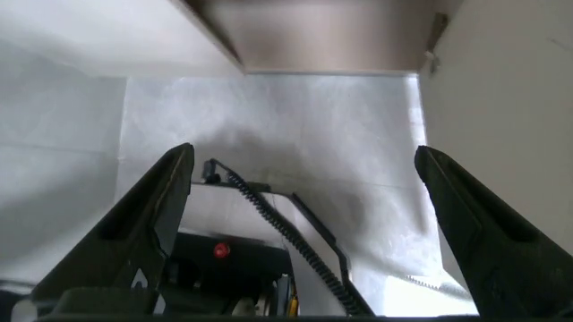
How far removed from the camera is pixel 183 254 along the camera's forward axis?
57.0 cm

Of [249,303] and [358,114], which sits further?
[358,114]

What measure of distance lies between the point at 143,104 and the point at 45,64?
255 millimetres

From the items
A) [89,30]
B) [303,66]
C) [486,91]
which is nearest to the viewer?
[486,91]

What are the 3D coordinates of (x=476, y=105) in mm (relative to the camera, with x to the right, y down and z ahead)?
(241, -71, 369)

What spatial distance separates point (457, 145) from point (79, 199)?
0.90 m

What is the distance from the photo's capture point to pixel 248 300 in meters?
0.56

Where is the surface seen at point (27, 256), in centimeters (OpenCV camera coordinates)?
(-60.5, 22.3, 67.8)

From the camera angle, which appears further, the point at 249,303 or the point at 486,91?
the point at 249,303

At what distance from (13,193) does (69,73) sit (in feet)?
0.99

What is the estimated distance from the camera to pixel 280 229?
518 mm

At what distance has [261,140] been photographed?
0.80 m

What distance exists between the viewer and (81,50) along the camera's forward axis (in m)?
0.60

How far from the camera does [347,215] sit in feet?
2.42

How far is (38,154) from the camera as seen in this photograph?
66.9 cm

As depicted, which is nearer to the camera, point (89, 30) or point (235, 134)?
point (89, 30)

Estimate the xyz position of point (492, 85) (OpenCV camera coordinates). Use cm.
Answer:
(23.1, -8.5, 32.7)

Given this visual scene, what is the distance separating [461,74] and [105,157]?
2.947 feet

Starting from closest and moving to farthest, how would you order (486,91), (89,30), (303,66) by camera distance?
(486,91), (89,30), (303,66)

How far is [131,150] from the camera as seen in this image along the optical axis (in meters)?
0.89

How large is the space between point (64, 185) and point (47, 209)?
0.217ft

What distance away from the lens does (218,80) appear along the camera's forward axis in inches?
32.85

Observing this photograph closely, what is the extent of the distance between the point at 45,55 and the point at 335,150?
703 mm
